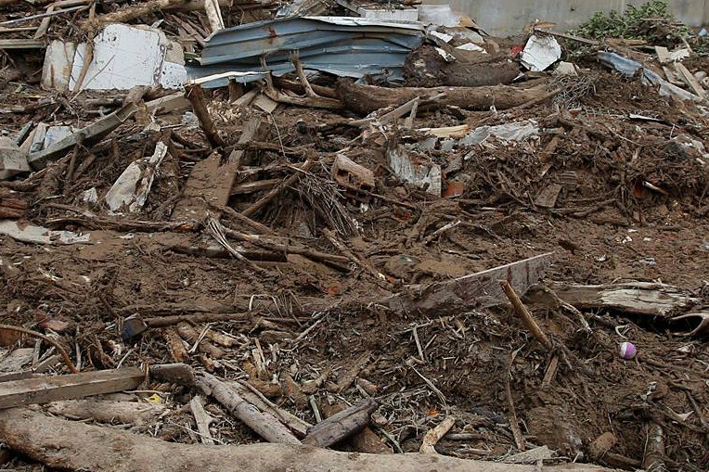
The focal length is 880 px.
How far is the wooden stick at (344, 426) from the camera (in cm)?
346.3
